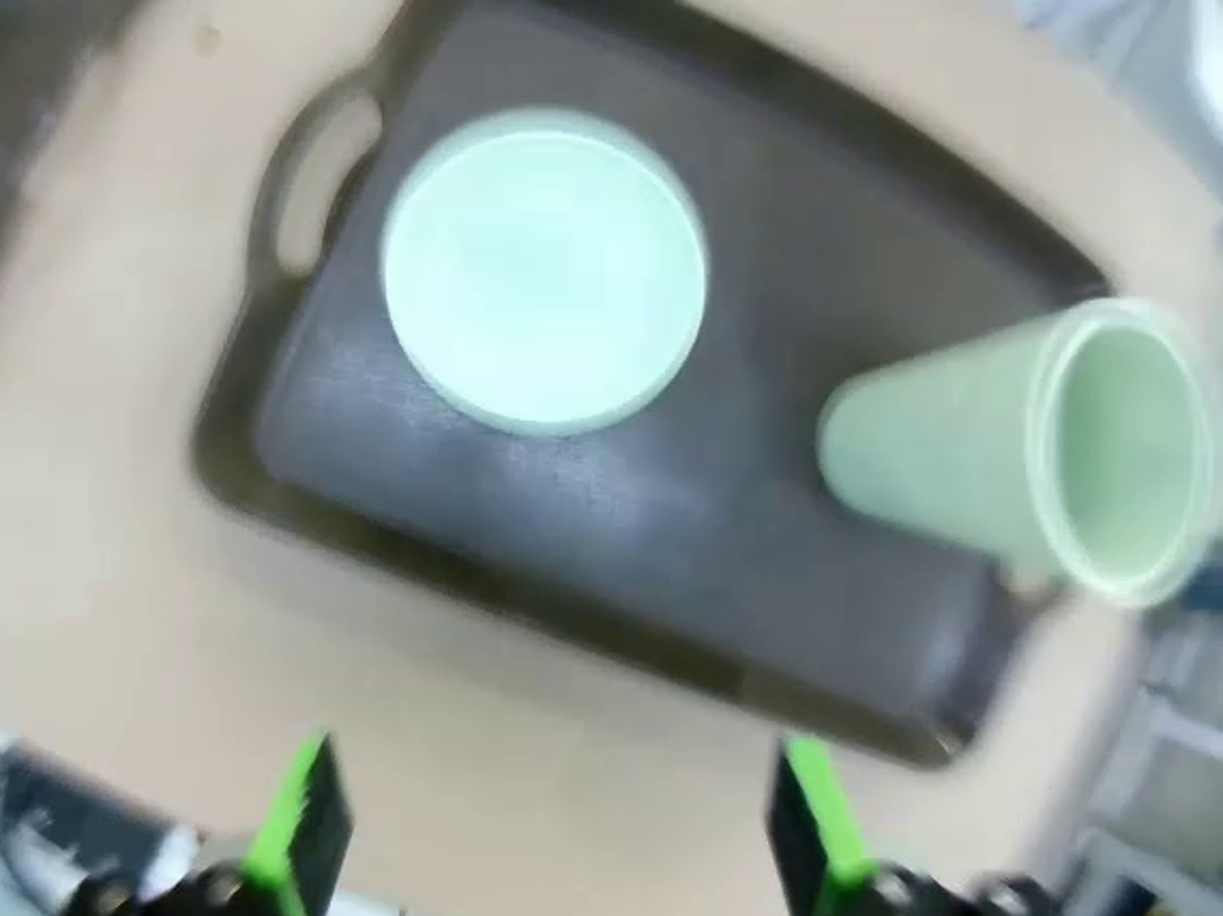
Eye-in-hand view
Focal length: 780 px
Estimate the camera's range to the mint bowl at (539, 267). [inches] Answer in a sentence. The camera is separated from the mint bowl at (539, 267) by 11.3 in.
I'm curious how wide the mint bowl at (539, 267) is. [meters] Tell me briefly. Width-wise, the mint bowl at (539, 267) comes in at 0.119 m.
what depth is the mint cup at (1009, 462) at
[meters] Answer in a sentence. From where the picture was taken, the mint cup at (1009, 462) is about 0.187 m away.
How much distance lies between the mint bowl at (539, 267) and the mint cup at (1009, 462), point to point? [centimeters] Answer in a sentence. The real-world distance between the mint bowl at (539, 267) and the mint cup at (1009, 462) is approximately 18.2 cm.
